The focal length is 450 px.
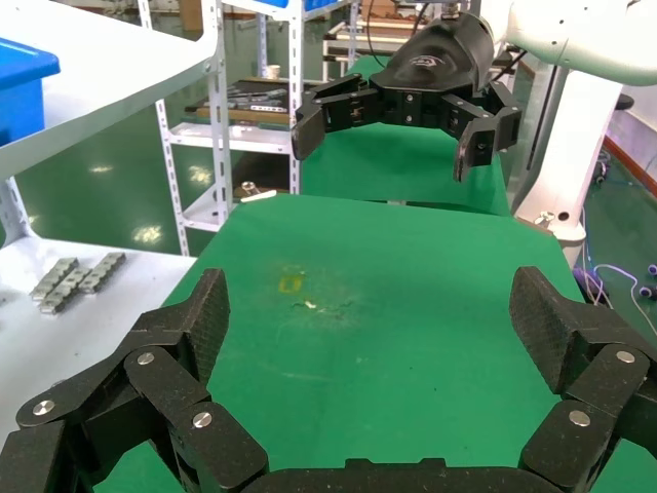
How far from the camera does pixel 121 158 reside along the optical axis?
313.8cm

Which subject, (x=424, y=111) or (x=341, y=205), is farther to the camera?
(x=341, y=205)

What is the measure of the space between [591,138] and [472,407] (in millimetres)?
1538

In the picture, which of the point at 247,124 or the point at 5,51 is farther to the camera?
the point at 247,124

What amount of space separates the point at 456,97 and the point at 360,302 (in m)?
0.36

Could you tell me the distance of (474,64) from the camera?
33.4 cm

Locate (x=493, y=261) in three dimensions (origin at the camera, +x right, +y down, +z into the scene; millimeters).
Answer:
(272, 25, 731)

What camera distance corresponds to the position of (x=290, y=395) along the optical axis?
0.49m

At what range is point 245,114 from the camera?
5.087 feet

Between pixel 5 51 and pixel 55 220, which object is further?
pixel 55 220

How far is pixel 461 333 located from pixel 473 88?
1.161 ft

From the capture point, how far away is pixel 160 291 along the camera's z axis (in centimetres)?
81.3

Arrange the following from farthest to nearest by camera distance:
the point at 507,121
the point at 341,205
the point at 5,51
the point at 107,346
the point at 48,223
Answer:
1. the point at 48,223
2. the point at 341,205
3. the point at 107,346
4. the point at 5,51
5. the point at 507,121

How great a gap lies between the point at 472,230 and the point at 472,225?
23mm

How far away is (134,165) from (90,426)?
3.27m

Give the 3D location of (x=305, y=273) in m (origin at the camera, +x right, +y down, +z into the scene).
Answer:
(-0.035, 0.042, 0.682)

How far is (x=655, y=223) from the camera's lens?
2704 mm

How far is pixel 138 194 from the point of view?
8.828ft

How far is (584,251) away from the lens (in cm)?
238.2

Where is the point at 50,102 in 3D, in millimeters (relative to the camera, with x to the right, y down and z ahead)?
(-269, -140, 436)

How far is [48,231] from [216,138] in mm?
1984

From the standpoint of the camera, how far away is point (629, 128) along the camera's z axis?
3.33 meters

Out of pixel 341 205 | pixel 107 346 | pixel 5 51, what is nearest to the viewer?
pixel 5 51
